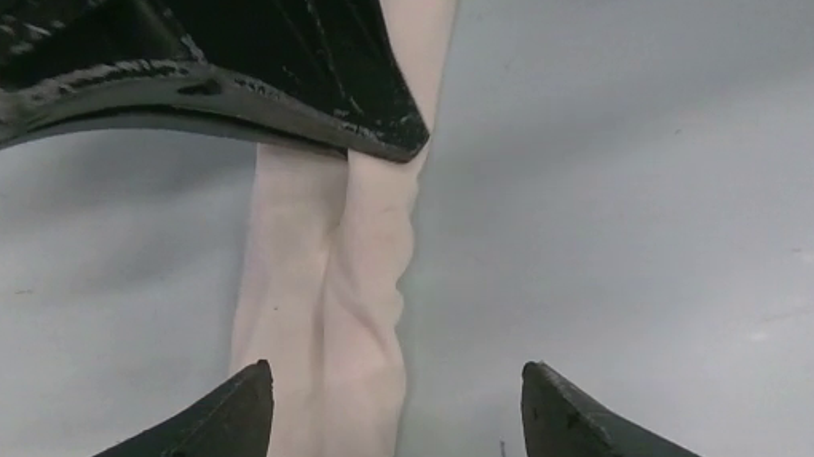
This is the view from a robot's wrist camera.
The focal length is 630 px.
(1) Do you need to move left to be aligned with the cloth at column 327, row 253? True or false?
Solution: true
(2) depth from camera for the cloth at column 327, row 253
Solution: 20.6 centimeters
